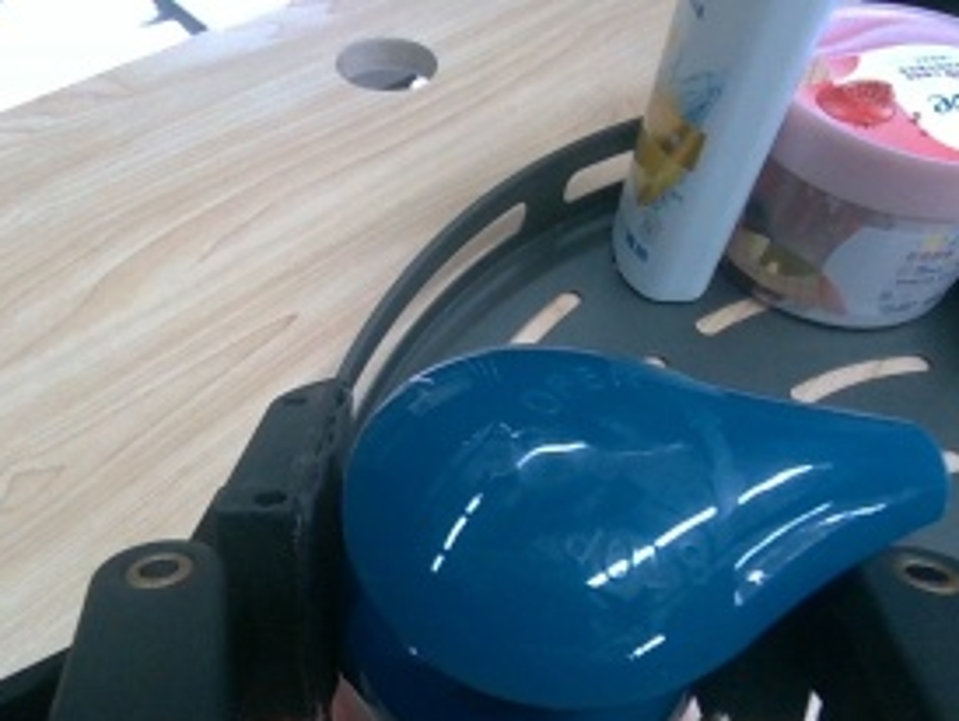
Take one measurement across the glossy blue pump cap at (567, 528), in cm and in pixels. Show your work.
Actual span ~ 4.6 cm
Endpoints: (349, 478), (819, 586)
Apparent span = sqrt((819 - 349)**2 + (586 - 478)**2) = 482 px
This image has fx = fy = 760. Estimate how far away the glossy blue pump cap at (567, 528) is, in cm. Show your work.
Depth = focal length * actual span / apparent span = 760 * 4.6 / 482 = 7.3 cm
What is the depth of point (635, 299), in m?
0.278
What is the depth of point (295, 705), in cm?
7.8
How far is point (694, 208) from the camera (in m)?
0.244
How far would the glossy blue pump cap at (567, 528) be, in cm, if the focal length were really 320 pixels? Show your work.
Depth = focal length * actual span / apparent span = 320 * 4.6 / 482 = 3.1 cm
